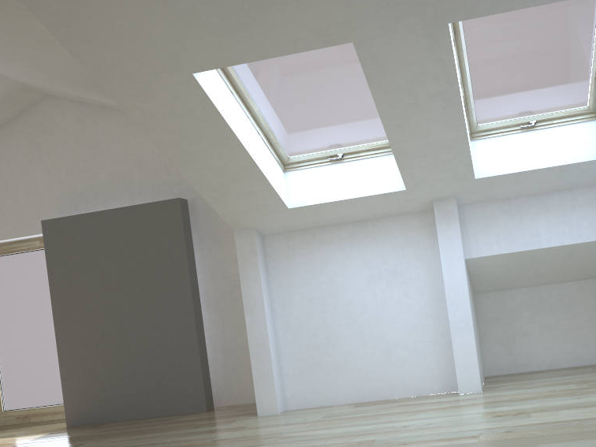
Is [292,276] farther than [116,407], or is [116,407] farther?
[116,407]

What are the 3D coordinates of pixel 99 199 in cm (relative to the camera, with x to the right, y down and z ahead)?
(-217, -25, 816)

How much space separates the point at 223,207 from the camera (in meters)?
6.20

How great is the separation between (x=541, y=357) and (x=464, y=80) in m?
3.01

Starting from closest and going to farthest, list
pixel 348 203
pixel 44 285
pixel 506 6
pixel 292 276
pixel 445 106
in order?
pixel 506 6 < pixel 445 106 < pixel 348 203 < pixel 292 276 < pixel 44 285

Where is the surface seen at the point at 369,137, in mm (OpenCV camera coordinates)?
(602, -719, 5930)

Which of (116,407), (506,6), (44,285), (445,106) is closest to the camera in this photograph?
(506,6)

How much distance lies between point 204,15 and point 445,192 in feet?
8.77

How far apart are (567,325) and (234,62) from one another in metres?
4.16

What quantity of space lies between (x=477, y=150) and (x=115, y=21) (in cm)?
299

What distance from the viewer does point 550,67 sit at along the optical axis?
512 centimetres

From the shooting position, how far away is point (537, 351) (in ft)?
21.8

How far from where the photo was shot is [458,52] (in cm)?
495

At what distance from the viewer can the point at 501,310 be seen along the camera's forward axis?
22.3 ft

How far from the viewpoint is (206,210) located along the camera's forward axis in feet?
25.5

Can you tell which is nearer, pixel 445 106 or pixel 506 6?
pixel 506 6

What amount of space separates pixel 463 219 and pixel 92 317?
4.09 m

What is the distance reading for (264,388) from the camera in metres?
6.38

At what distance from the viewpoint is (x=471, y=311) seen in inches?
237

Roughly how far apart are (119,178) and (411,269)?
362cm

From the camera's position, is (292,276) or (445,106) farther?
(292,276)

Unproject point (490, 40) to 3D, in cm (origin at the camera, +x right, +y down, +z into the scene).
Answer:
(134, -128, 489)

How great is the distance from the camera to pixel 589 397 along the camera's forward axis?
188 inches
